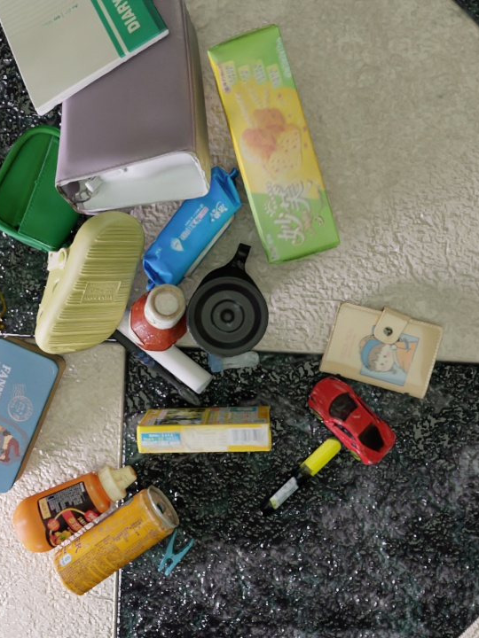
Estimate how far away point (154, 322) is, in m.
0.770
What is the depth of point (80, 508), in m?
0.902
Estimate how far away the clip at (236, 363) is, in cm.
90.6
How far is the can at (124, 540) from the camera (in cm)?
93.2
